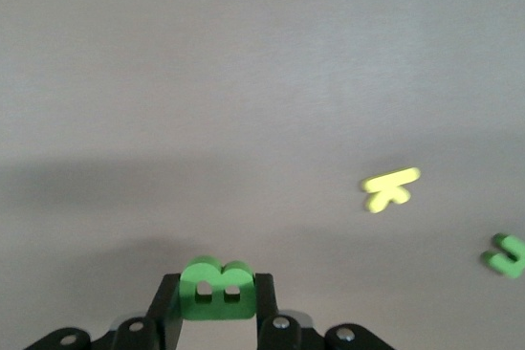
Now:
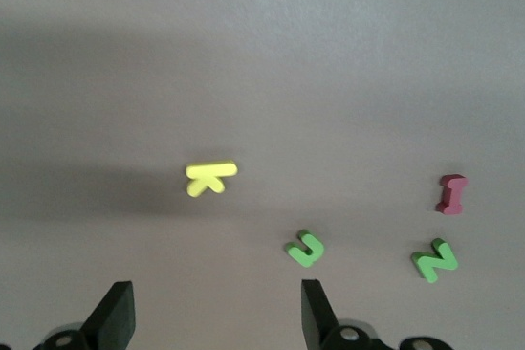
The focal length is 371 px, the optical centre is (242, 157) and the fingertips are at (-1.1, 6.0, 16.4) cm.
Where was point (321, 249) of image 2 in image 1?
out of view
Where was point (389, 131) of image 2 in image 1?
out of view
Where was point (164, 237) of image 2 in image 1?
[350, 266]
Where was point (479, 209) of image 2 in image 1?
out of view
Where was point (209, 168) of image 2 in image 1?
[389, 178]
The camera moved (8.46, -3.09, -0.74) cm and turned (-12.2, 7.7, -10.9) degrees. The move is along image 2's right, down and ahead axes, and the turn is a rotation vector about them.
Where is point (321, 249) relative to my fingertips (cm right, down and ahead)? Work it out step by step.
Same point in image 1: out of view, so can't triangulate
Depth by eye: about 28.5 cm
Right of the camera = (x - centre x) * depth / focal length = (321 - 242) * 28.5 / 371 = 6.1 cm
Down from the camera = (y - centre y) * depth / focal length = (249 - 157) * 28.5 / 371 = 7.1 cm
Offset = (right, down, depth) - fingertips = (6.1, 7.1, 28.5) - (-1.1, 6.0, 16.4) = (7.2, 1.1, 12.1) cm
Would the fingertips close on that exact spot? no
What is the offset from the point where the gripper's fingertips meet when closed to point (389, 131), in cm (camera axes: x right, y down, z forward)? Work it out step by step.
Same point in image 1: out of view, so can't triangulate
Depth by eye: about 26.9 cm
Right of the camera = (x - centre x) * depth / focal length = (389 - 242) * 26.9 / 371 = 10.7 cm
Down from the camera = (y - centre y) * depth / focal length = (131 - 157) * 26.9 / 371 = -1.9 cm
Offset = (right, down, depth) - fingertips = (10.7, -1.9, 26.9) - (-1.1, 6.0, 16.4) = (11.8, -7.9, 10.5) cm
Would the fingertips close on that exact spot? no
